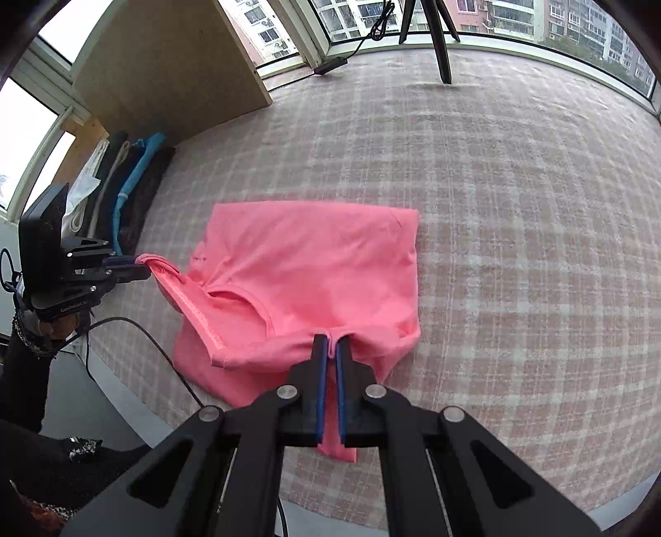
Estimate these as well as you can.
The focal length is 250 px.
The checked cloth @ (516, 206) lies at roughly 19.7 centimetres from the camera.
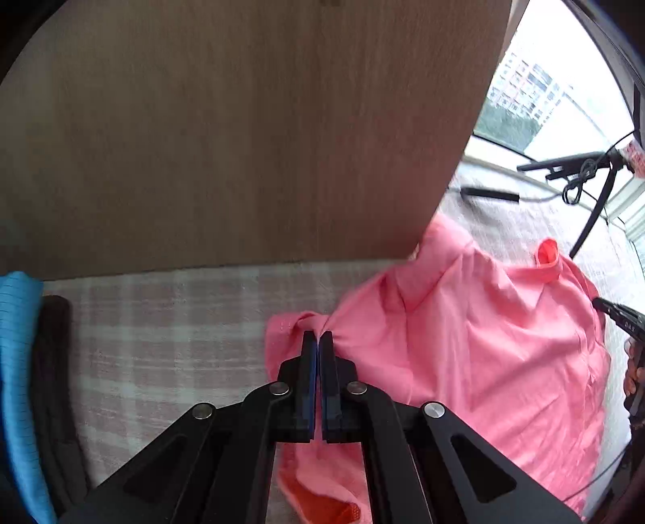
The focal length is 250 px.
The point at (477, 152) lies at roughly 24.4 centimetres from the camera.
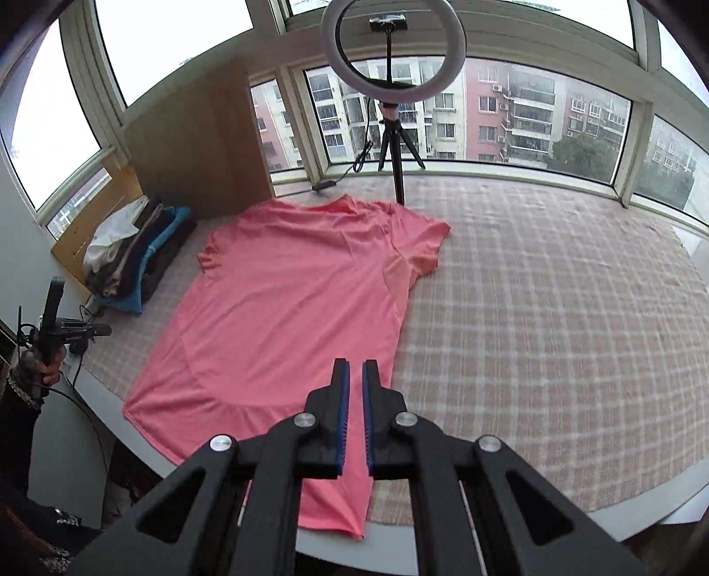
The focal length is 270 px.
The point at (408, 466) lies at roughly 6.7 centimetres from the camera.
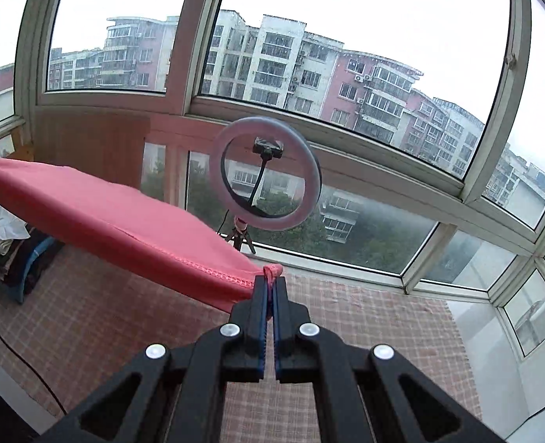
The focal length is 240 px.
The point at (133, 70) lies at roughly 49.4 centimetres from the camera.
